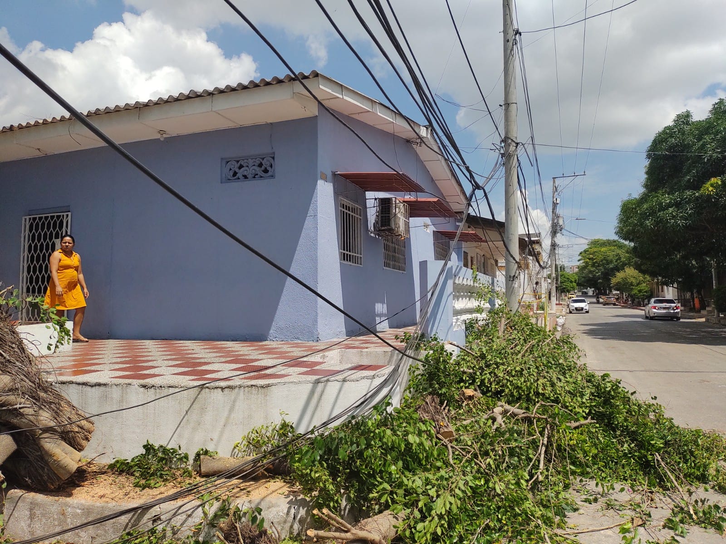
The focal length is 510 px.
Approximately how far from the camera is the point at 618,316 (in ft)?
102

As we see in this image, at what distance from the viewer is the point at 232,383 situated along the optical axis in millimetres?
3705

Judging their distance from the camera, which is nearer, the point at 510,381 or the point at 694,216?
the point at 510,381

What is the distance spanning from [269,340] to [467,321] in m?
2.87

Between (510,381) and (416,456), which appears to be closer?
(416,456)

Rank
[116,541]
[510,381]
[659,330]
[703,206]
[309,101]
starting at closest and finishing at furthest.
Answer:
[116,541], [510,381], [309,101], [703,206], [659,330]

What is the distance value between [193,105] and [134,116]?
3.01 ft

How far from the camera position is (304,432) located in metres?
3.70

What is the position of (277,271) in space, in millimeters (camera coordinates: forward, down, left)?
(6652, -9, 1125)

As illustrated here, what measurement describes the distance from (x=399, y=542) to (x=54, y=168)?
314 inches

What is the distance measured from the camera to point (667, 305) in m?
25.0

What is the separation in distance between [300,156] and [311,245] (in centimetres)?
120

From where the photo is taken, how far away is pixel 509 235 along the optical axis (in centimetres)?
775

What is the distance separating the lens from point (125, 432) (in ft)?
12.3

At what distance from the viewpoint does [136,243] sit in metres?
7.51

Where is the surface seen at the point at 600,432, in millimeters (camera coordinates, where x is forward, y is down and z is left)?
(4395, 1390, -2049)

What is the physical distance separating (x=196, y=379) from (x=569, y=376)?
3.52 metres

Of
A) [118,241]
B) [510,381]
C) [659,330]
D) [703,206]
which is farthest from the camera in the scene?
[659,330]

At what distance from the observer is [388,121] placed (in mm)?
7898

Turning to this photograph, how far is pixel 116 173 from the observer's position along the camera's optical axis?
772cm

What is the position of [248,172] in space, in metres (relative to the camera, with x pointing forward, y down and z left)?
(6.98, -1.37, 1.57)

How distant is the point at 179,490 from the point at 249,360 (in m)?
1.71

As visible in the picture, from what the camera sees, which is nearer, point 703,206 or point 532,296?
point 703,206
